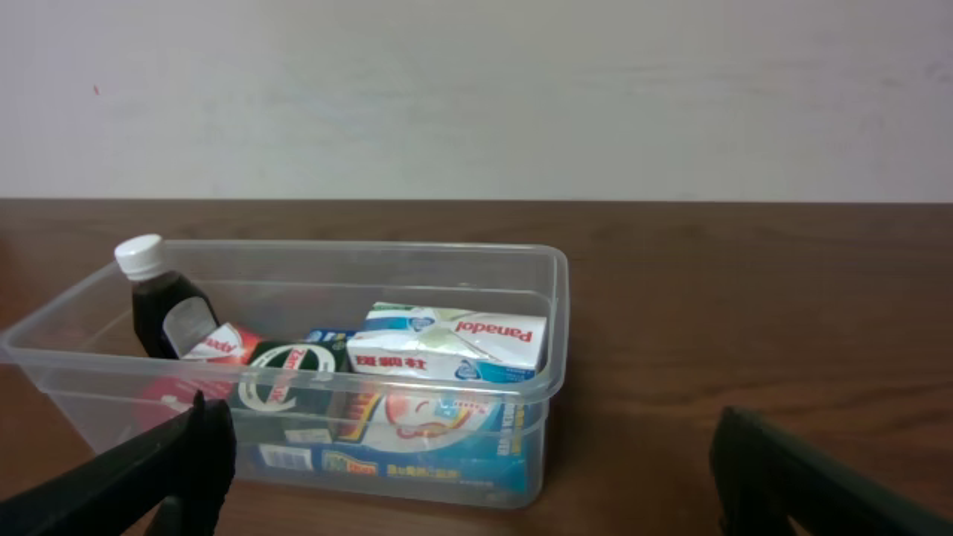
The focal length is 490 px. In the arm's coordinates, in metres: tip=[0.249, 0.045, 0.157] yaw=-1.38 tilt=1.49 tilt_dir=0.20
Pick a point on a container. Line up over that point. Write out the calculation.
Container: at (286, 288)
Where the gripper would land: below the picture
Gap right in the picture ≈ -0.153 m
Gap up in the picture ≈ 0.240 m
Picture right, in the arm's axes = (cos(yaw), sin(yaw)) = (cos(-1.38), sin(-1.38)) = (0.190, -0.982)
Picture up, in the arm's axes = (-sin(yaw), cos(yaw)) = (0.982, 0.190)
Move = gap right × picture right + gap up × picture up = -0.153 × (0.190, -0.982) + 0.240 × (0.982, 0.190) = (0.207, 0.196) m
Goal = tip + move = (0.249, 0.045) + (0.207, 0.196) = (0.456, 0.241) m
Length of the move = √(0.207² + 0.196²) = 0.285 m
Lined up to begin with (within 0.02 m)? 0.285 ≥ 0.02, so no
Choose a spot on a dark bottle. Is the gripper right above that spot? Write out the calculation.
Dark bottle: at (173, 314)
Where the gripper would land: below the picture
Gap right in the picture ≈ -0.224 m
Gap up in the picture ≈ 0.210 m
Picture right, in the arm's axes = (cos(yaw), sin(yaw)) = (cos(-1.38), sin(-1.38)) = (0.190, -0.982)
Picture up, in the arm's axes = (-sin(yaw), cos(yaw)) = (0.982, 0.190)
Move = gap right × picture right + gap up × picture up = -0.224 × (0.190, -0.982) + 0.210 × (0.982, 0.190) = (0.164, 0.260) m
Goal = tip + move = (0.249, 0.045) + (0.164, 0.260) = (0.413, 0.305) m
Length of the move = √(0.164² + 0.260²) = 0.307 m
Lined up (within 0.02 m)? 0.307 ≥ 0.02, so no
